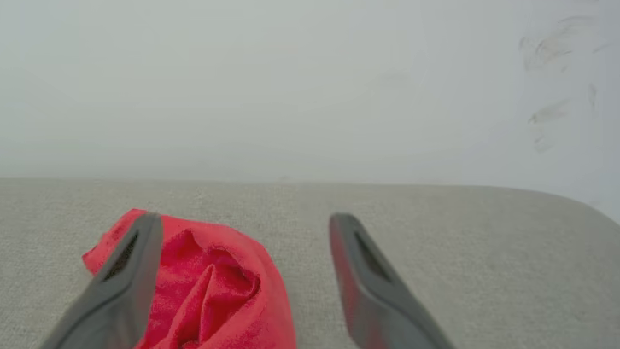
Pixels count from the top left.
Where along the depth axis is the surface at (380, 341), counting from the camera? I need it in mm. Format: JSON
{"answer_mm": 77}

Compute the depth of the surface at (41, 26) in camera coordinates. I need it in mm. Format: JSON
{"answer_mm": 511}

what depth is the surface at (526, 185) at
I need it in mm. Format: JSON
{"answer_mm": 659}

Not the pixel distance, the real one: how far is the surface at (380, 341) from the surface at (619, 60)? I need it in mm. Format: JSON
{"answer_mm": 646}

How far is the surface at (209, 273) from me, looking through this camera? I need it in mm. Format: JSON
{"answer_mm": 231}

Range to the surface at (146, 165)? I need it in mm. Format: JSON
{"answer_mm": 614}

